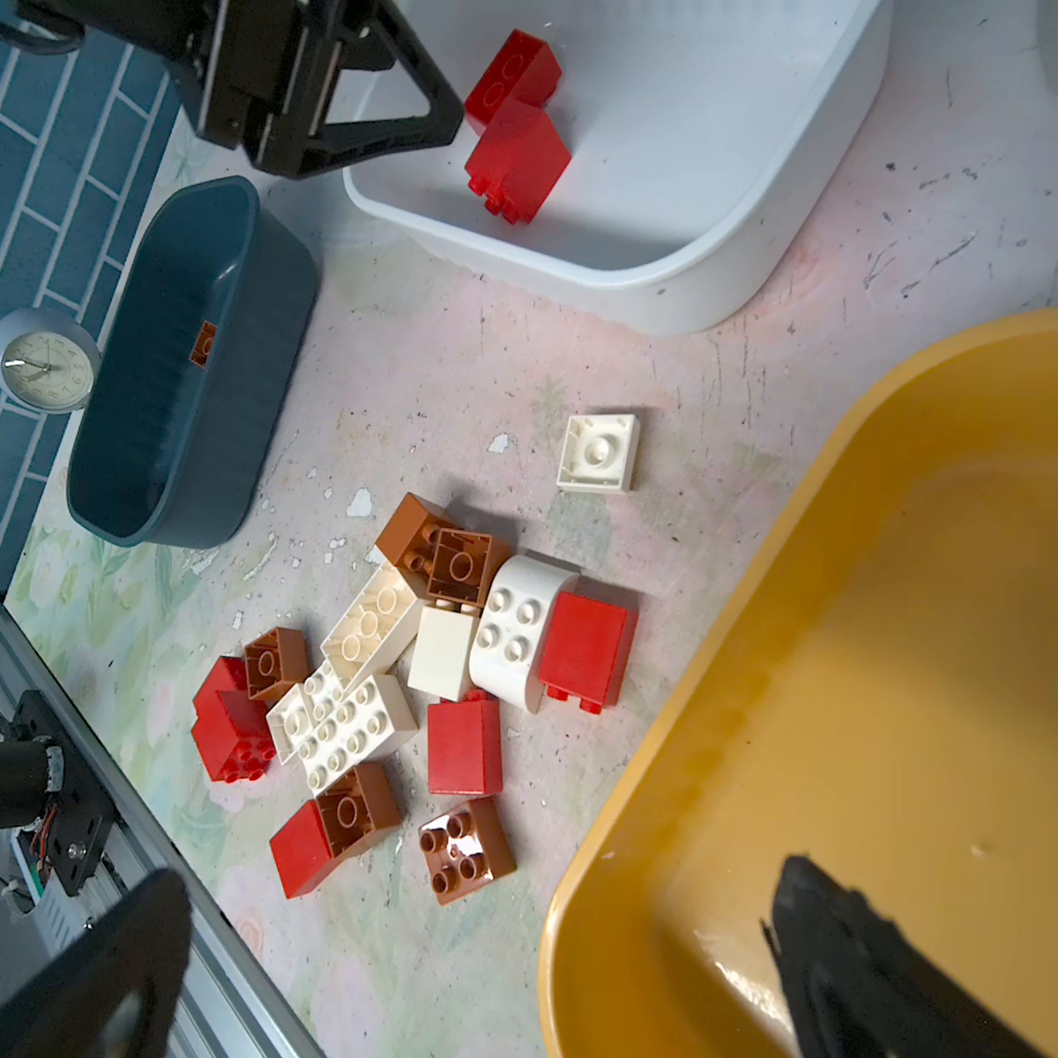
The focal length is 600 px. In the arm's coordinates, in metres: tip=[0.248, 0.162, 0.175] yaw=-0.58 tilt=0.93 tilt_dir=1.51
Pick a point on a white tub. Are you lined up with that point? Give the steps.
White tub: pixel (711, 100)
Going straight down, the gripper lands at: (704, 810)
Offset right in the picture ≈ 0.040 m
Offset up in the picture ≈ 0.291 m
Picture right, in the arm's axes = (cos(yaw), sin(yaw)) = (cos(-0.58), sin(-0.58)) = (0.836, -0.548)
Picture up, in the arm's axes = (-sin(yaw), cos(yaw)) = (0.548, 0.836)
Move = offset right × picture right + offset up × picture up = 0.040 × (0.836, -0.548) + 0.291 × (0.548, 0.836) = (0.193, 0.221) m
New position = tip + move = (0.248, 0.162) + (0.193, 0.221) = (0.441, 0.383) m
Length of the move = √(0.193² + 0.221²) = 0.293 m
Lined up (within 0.02 m)? 0.293 ≥ 0.02, so no
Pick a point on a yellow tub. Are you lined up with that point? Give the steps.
Yellow tub: pixel (987, 703)
Going straight down, the gripper lands at: (704, 810)
Offset right in the picture ≈ 0.088 m
Offset up in the picture ≈ 0.032 m
Picture right, in the arm's axes = (cos(yaw), sin(yaw)) = (cos(-0.58), sin(-0.58)) = (0.836, -0.548)
Picture up, in the arm's axes = (-sin(yaw), cos(yaw)) = (0.548, 0.836)
Move = offset right × picture right + offset up × picture up = 0.088 × (0.836, -0.548) + 0.032 × (0.548, 0.836) = (0.091, -0.021) m
New position = tip + move = (0.248, 0.162) + (0.091, -0.021) = (0.339, 0.141) m
Length of the move = √(0.091² + (-0.021)²) = 0.093 m
Lined up (within 0.02 m)? 0.093 ≥ 0.02, so no
